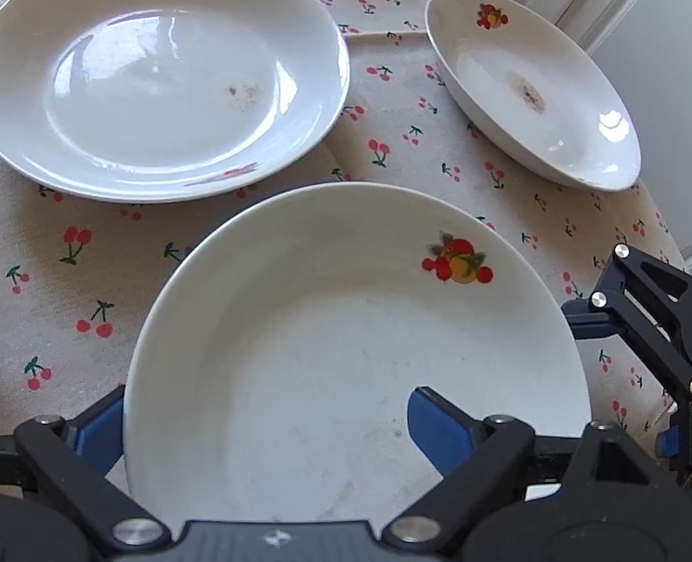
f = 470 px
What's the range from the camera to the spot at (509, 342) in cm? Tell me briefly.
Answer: 19.5 cm, roughly.
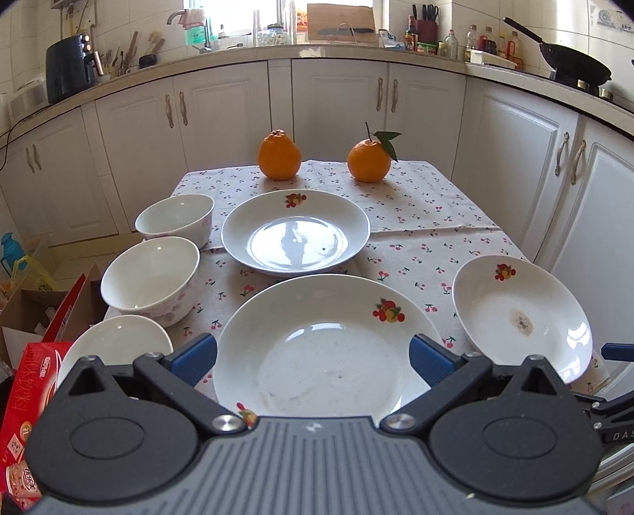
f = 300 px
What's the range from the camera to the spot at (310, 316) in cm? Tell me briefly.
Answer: 27.3 cm, roughly.
